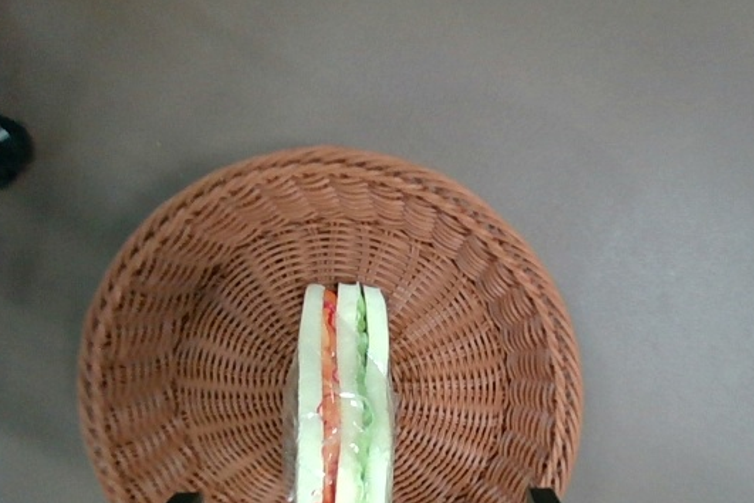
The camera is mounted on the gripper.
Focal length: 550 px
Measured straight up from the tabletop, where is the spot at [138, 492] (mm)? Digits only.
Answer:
46
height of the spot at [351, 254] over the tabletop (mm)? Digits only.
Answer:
16
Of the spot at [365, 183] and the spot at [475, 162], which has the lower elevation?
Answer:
spot at [475, 162]
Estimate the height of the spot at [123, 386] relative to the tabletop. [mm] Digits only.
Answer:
41
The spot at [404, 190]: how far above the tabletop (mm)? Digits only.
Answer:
57
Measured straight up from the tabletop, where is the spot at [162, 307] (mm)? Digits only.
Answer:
29
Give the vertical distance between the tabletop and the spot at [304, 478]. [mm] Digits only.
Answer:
114
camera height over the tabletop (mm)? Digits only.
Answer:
362
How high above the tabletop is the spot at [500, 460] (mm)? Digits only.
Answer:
15
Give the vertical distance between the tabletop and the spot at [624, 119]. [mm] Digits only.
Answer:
0
